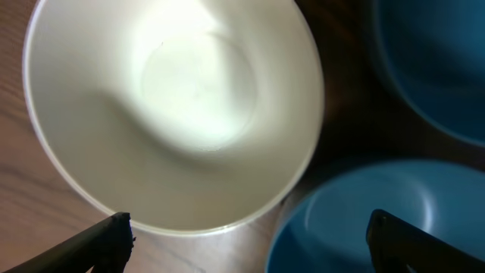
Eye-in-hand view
<question>Before grasping the light blue cup @ (430, 192), should you move the gripper right? Reply YES or NO.</question>
<answer>YES</answer>
<question>Is the light blue cup @ (430, 192) beyond where the jaws end up after a 20 centimetres advance along their pointing direction? Reply YES or NO.</question>
<answer>NO</answer>
